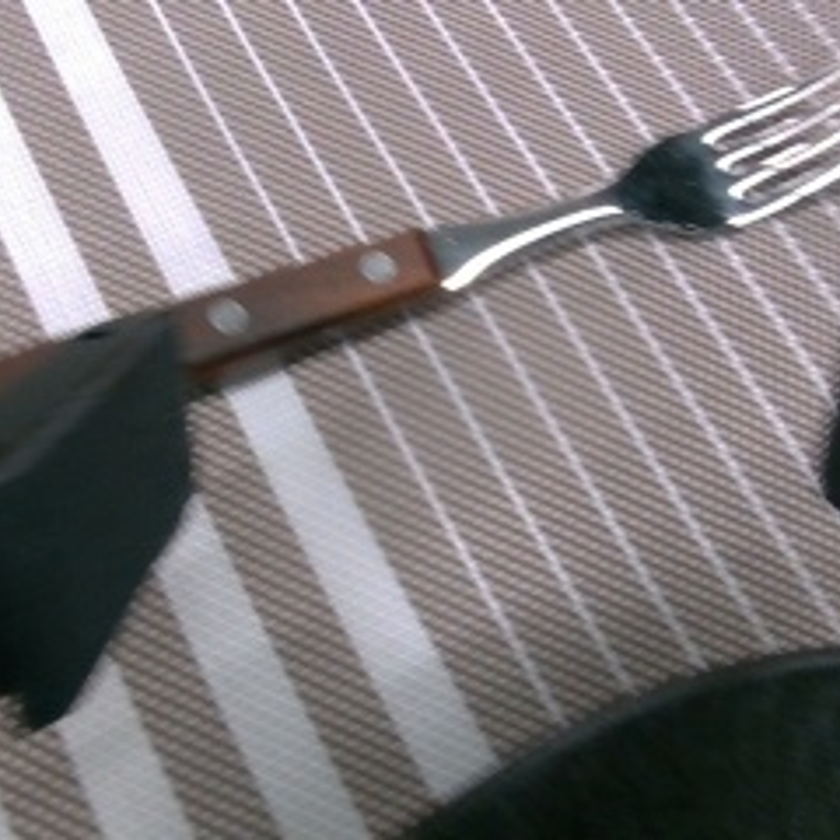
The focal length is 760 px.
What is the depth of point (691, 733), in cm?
10.2
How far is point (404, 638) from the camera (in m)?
0.123
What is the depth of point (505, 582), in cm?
12.7
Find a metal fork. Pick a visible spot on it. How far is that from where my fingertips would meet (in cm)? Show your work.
Where the fingertips would meet: at (492, 387), depth ~ 10.8 cm
Metal fork: at (733, 169), depth ~ 15.6 cm
Forward = object depth - fingertip depth = 15.6 - 10.8 = 4.8 cm
Right of the fingertips ~ 5.2 cm
Down from the fingertips ~ -4.7 cm
Distance = sqrt(forward**2 + right**2 + down**2) = sqrt(4.8**2 + 5.2**2 + (-4.7)**2) = 8.5 cm
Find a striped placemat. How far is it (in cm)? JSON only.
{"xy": [512, 526], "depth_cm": 13.0}
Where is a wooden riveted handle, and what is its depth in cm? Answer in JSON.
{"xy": [260, 320], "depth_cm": 12.5}
